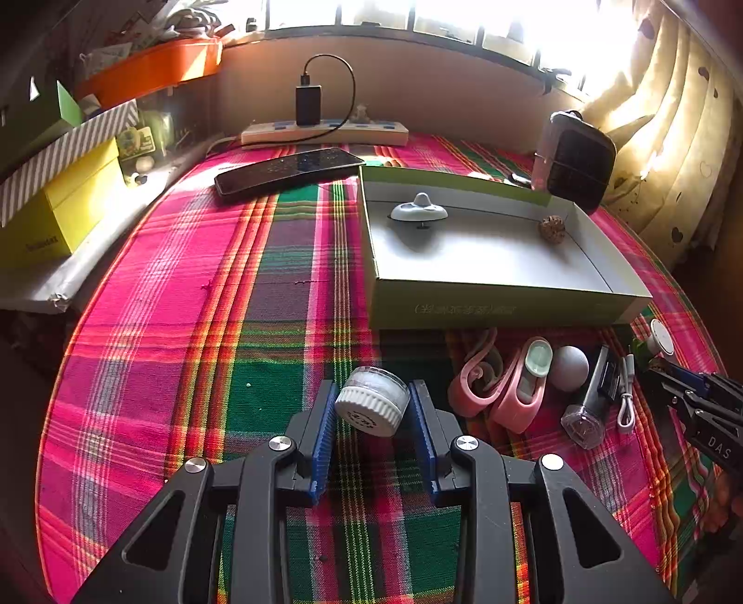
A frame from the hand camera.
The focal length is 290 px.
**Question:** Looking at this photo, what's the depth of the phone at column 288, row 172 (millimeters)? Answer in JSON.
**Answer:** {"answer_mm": 254}

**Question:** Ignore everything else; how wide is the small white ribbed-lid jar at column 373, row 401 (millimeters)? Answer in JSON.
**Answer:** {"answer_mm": 25}

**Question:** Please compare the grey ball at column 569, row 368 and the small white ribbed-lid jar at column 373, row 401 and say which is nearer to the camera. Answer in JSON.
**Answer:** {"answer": "small white ribbed-lid jar"}

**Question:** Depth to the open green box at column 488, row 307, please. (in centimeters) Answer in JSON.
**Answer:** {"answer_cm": 14.1}

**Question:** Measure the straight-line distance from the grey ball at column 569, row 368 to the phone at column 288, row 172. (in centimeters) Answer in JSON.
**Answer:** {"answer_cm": 28.6}

